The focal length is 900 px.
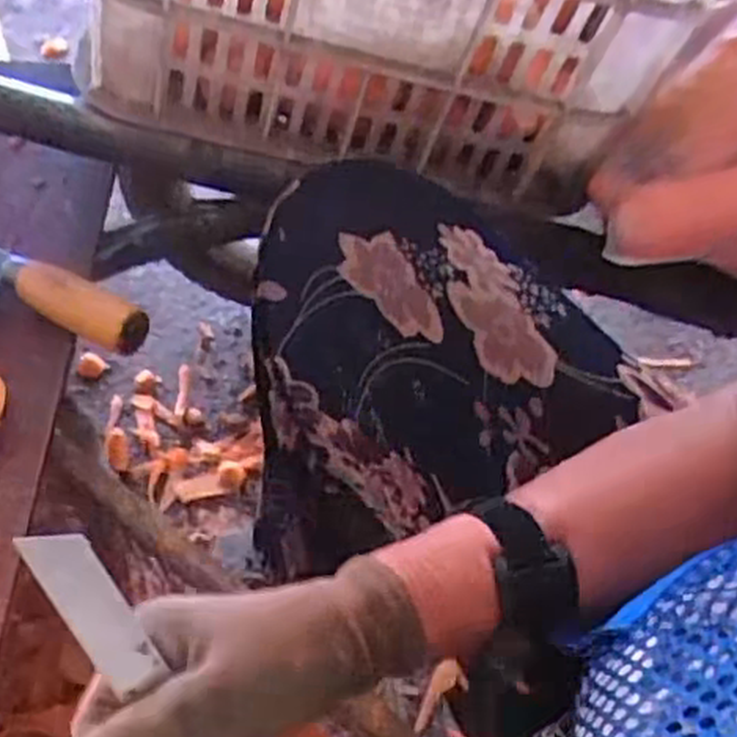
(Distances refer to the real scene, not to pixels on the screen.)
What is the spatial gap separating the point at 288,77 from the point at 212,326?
469mm

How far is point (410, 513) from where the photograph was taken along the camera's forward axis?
481mm

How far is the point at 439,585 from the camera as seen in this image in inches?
14.18

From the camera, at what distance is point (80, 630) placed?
1.019 ft

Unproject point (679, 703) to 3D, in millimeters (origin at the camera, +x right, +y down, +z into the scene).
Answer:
(99, 109, 286)

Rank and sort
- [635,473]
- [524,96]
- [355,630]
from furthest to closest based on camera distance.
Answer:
1. [524,96]
2. [635,473]
3. [355,630]

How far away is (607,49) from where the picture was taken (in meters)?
0.523

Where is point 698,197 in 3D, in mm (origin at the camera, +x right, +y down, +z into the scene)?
(179, -90, 526)

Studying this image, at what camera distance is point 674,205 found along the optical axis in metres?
0.525

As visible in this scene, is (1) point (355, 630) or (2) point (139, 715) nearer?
(2) point (139, 715)

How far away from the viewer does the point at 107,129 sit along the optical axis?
1.854 feet

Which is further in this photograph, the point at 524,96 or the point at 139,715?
the point at 524,96

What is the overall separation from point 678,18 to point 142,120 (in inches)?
11.99

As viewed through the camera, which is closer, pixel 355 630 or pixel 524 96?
pixel 355 630

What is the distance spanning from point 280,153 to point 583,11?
18.7 centimetres

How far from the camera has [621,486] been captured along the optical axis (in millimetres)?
394

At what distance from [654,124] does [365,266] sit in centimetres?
19.8

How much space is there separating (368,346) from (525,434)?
9.2 centimetres

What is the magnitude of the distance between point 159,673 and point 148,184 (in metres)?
0.363

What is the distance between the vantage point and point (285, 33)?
52.5 cm

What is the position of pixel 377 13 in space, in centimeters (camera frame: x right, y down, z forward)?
(0.3, -18.9, 51.8)

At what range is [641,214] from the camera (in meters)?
0.523

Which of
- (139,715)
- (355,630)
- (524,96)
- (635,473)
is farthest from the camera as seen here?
(524,96)
